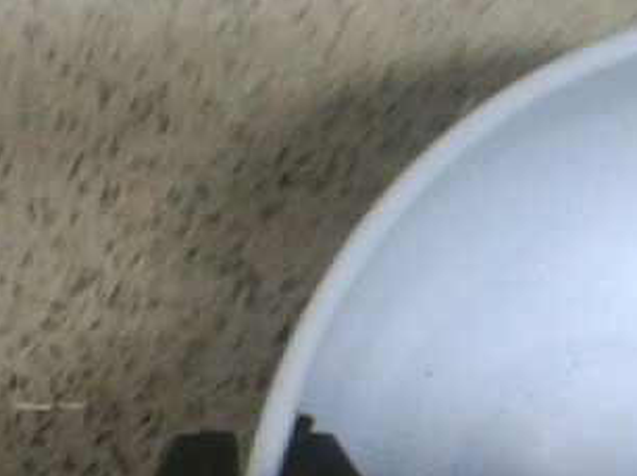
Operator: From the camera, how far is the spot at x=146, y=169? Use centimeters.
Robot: I'd estimate 17.8 centimeters.
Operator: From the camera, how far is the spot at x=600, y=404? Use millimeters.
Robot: It's 168 millimeters away.
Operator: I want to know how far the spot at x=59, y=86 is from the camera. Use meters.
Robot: The spot at x=59, y=86 sits about 0.178 meters away.
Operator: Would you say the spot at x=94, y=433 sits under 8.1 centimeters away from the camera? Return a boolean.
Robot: False
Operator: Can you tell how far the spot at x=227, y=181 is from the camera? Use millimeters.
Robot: Estimated at 180 millimeters.
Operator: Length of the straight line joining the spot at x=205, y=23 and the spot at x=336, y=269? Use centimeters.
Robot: About 8.2 centimeters, straight-line.
